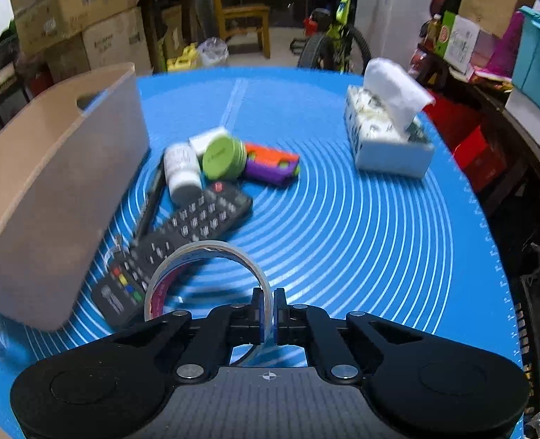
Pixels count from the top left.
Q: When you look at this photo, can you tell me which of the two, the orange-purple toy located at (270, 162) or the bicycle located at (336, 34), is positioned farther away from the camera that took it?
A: bicycle
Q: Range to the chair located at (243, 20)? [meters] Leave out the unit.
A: 1.719
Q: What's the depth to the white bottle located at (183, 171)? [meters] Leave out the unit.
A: 0.238
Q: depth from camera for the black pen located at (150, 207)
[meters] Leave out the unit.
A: 0.241
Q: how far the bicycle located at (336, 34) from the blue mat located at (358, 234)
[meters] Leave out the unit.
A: 0.898
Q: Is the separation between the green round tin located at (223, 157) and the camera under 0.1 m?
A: No.
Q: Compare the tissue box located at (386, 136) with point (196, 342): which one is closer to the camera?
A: point (196, 342)
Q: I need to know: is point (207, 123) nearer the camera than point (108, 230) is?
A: No.
